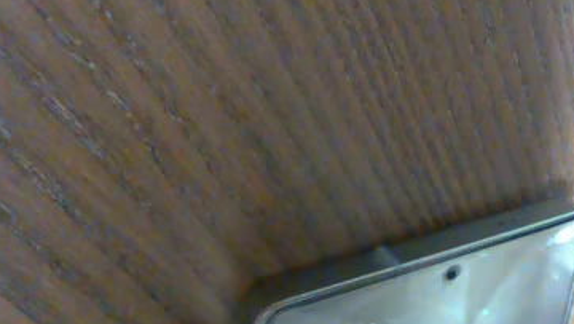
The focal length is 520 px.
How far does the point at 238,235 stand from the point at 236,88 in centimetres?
2.4

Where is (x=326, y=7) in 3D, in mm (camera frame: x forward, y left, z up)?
(79, -6, 23)

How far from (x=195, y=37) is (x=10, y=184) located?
3.0cm

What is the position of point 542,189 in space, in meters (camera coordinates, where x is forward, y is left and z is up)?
(0.113, -0.060, -0.006)

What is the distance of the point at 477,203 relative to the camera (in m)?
0.106

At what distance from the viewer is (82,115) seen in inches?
2.86

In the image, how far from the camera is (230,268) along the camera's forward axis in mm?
89

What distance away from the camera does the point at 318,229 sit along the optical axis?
0.093 metres

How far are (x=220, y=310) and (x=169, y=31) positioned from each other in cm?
4.6

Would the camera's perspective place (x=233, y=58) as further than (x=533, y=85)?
No

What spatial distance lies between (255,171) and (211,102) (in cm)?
1.3

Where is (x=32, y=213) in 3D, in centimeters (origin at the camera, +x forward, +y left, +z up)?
(7.4, 3.3, -0.7)

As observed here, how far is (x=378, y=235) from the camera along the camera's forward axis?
99 mm

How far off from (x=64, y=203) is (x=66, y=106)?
0.013 m

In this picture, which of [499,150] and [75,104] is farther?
[499,150]

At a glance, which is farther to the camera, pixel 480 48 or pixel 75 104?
pixel 480 48

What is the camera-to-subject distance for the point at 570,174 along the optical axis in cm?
11.5

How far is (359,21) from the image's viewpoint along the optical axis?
0.270 feet

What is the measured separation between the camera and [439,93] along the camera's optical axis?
0.092 metres

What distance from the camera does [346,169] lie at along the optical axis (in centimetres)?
9.1

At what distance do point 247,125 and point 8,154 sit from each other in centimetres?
3.1
